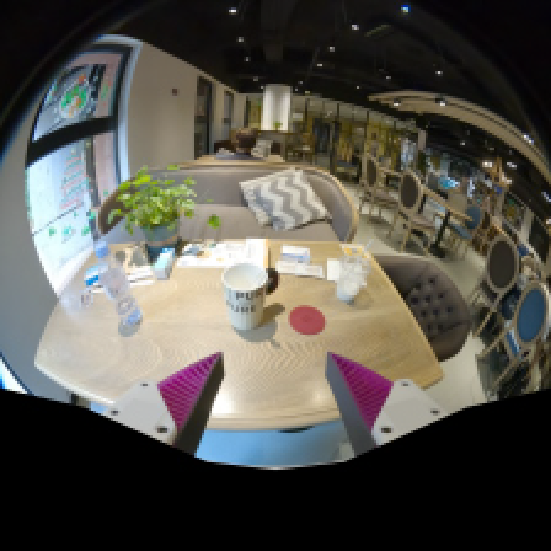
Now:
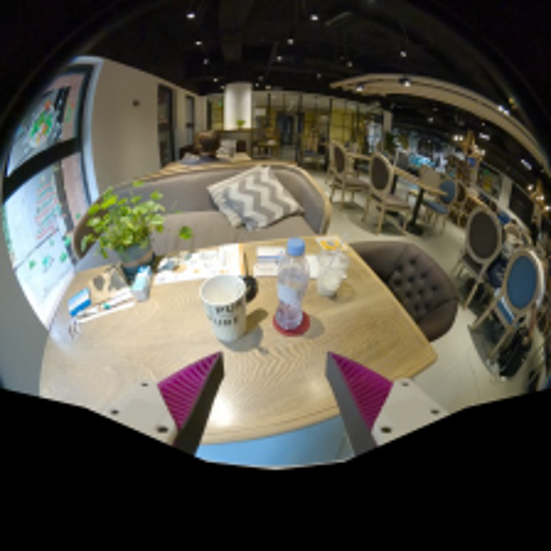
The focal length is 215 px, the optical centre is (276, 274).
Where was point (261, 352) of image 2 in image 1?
[273, 346]
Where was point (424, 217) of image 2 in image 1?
[448, 241]
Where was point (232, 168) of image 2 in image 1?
[266, 167]
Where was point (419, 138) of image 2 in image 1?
[450, 161]
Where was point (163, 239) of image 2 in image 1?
[190, 225]
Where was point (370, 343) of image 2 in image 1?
[381, 351]
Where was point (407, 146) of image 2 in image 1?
[438, 167]
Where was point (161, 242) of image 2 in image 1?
[188, 227]
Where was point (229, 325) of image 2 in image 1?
[246, 313]
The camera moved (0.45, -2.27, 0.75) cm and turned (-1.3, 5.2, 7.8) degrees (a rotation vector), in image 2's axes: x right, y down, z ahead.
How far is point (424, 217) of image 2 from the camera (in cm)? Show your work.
In image 1: (448, 241)
Lens distortion: too large to triangulate
Depth by eye ≈ 314.0 cm
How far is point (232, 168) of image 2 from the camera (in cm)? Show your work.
In image 1: (266, 167)
Lens distortion: too large to triangulate
Depth by eye ≈ 144.1 cm
